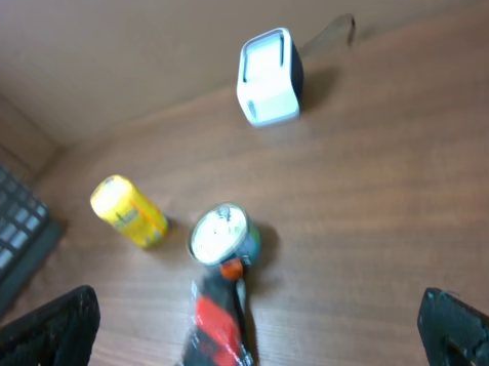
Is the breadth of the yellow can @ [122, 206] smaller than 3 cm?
No
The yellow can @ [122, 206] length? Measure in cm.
Approx. 10.3 cm
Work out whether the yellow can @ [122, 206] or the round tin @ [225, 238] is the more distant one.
The yellow can
